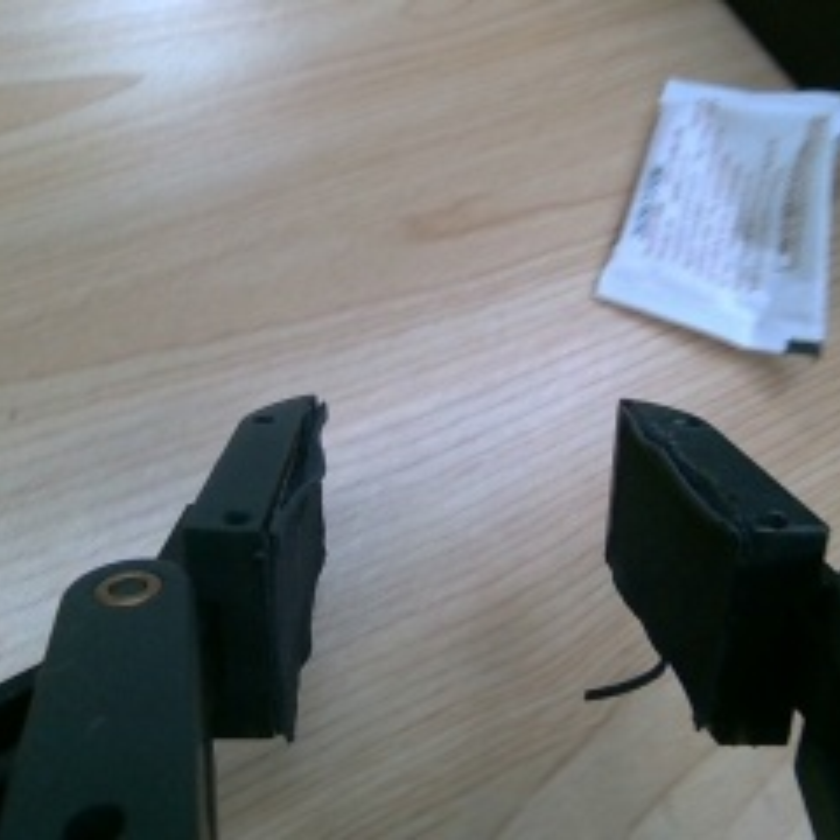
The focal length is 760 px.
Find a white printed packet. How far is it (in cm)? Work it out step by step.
Pixel: (719, 264)
Edges: (638, 182), (828, 230)
Size in pixels = √((828 − 638)² + (230 − 182)²) = 196 px
Actual size ≈ 3.9 cm
Distance = focal length × actual size / size in pixels = 760 × 3.9 / 196 = 15.1 cm
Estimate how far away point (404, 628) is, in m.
0.120
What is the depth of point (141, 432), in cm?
12.4
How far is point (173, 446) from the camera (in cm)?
12.4
